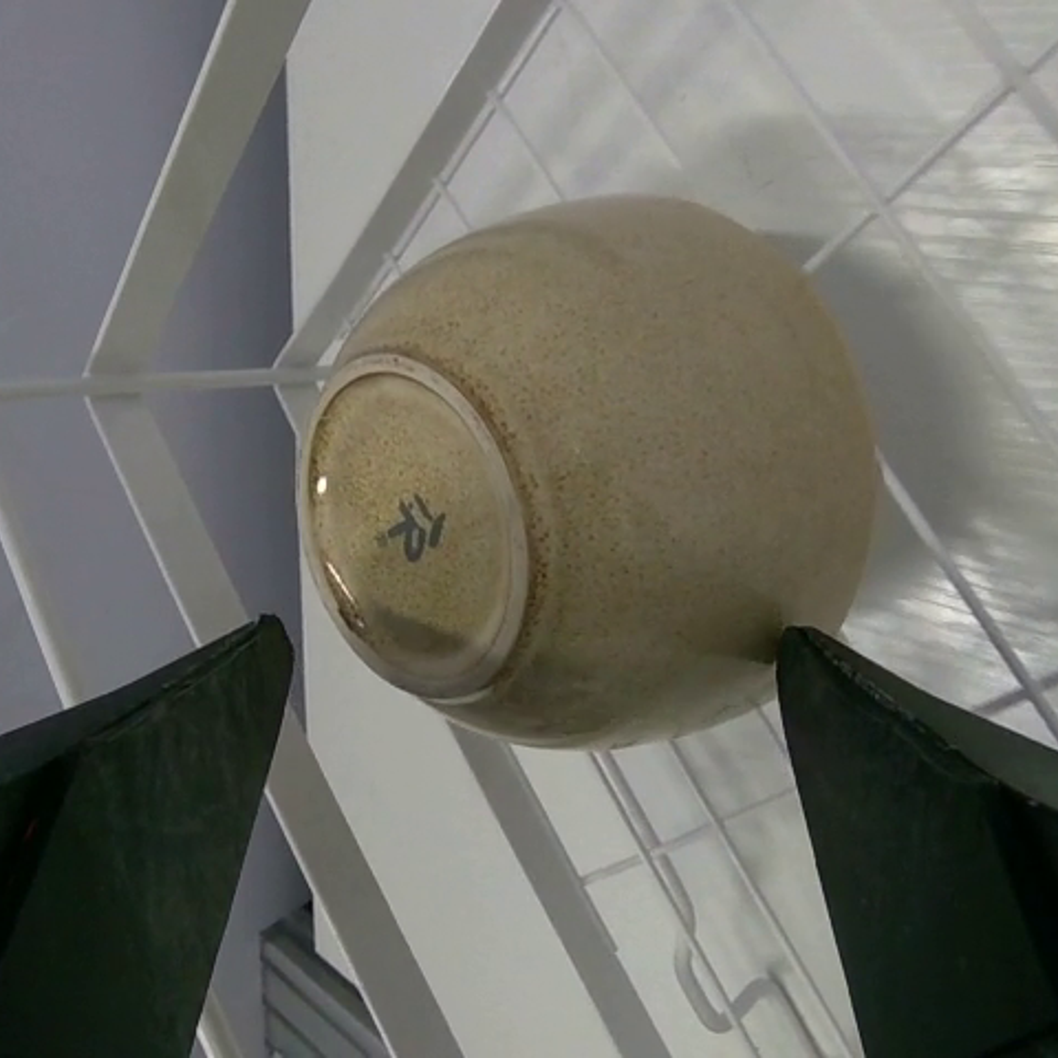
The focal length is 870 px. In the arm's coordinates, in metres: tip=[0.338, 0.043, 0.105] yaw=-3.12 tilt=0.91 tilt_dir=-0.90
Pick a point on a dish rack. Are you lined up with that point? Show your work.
Dish rack: pixel (1019, 192)
Going straight down, the gripper lands at: (529, 637)
Offset right in the image ≈ 0.051 m
Offset up in the image ≈ 0.082 m
Image right, in the arm's axes = (cos(yaw), sin(yaw)) = (cos(-3.12), sin(-3.12)) = (-1.000, -0.022)
Image up, in the arm's axes = (-sin(yaw), cos(yaw)) = (0.022, -1.000)
Move = offset right · image right + offset up · image up = 0.051 · (-1.000, -0.022) + 0.082 · (0.022, -1.000) = (-0.049, -0.083) m
New position = tip + move = (0.338, 0.043) + (-0.049, -0.083) = (0.289, -0.040) m
Length of the move = √((-0.049)² + (-0.083)²) = 0.096 m
Lined up (within 0.02 m)? 0.096 ≥ 0.02, so no
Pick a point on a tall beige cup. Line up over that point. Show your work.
Tall beige cup: pixel (589, 450)
Going straight down, the gripper lands at: (529, 637)
Offset right in the image ≈ 0.021 m
Offset up in the image ≈ 0.035 m
Image right, in the arm's axes = (cos(yaw), sin(yaw)) = (cos(-3.12), sin(-3.12)) = (-1.000, -0.022)
Image up, in the arm's axes = (-sin(yaw), cos(yaw)) = (0.022, -1.000)
Move = offset right · image right + offset up · image up = 0.021 · (-1.000, -0.022) + 0.035 · (0.022, -1.000) = (-0.020, -0.035) m
New position = tip + move = (0.338, 0.043) + (-0.020, -0.035) = (0.318, 0.008) m
Length of the move = √((-0.020)² + (-0.035)²) = 0.040 m
Lined up before moving (within 0.02 m)? 0.040 ≥ 0.02, so no
